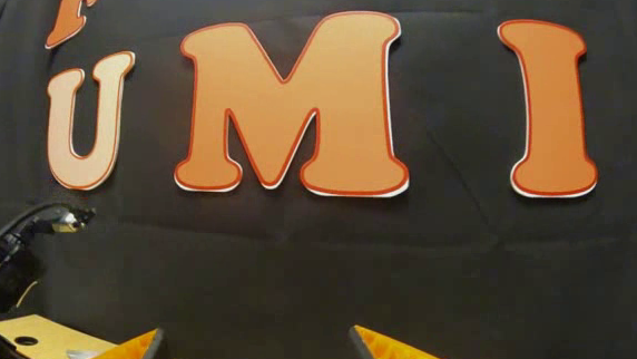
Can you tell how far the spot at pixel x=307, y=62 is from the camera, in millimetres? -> 499 mm
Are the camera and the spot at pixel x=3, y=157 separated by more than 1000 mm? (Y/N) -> N
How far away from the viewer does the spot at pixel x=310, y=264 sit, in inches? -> 19.6 in
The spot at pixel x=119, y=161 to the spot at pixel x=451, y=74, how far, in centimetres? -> 57.4 cm
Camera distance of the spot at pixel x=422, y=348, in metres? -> 0.463 m
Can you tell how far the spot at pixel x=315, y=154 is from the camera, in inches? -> 19.4 in
